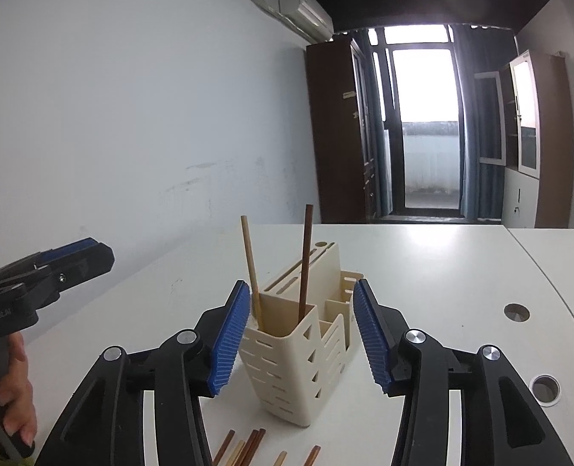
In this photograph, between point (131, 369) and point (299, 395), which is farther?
point (299, 395)

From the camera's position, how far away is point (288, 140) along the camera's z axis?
179.2cm

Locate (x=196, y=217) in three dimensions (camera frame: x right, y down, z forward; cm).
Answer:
(-39.0, -6.6, 108.0)

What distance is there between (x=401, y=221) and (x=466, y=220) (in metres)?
0.81

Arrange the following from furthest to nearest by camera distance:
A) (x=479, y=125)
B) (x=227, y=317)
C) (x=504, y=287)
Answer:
(x=479, y=125) > (x=504, y=287) > (x=227, y=317)

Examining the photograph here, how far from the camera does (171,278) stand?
70.9cm

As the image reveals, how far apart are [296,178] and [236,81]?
2.911ft

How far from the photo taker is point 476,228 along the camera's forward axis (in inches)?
27.54

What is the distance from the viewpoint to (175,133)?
0.93 m

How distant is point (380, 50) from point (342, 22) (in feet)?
1.99

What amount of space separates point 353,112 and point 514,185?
66.63 inches

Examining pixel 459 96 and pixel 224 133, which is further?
pixel 459 96

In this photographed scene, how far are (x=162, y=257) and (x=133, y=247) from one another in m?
0.12

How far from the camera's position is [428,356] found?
65 millimetres

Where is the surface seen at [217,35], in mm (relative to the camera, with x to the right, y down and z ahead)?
(-379, -997, 1020)

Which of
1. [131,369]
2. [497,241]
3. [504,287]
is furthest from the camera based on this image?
[497,241]

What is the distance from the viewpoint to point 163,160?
0.89 m

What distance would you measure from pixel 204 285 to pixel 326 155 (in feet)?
5.96

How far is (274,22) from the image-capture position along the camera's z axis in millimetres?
1450

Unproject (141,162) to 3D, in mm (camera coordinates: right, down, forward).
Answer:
(-524, -243, 807)

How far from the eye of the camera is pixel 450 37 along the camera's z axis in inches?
75.16

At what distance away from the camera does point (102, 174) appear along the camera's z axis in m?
0.67

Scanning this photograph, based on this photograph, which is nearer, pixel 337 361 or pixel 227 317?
pixel 227 317
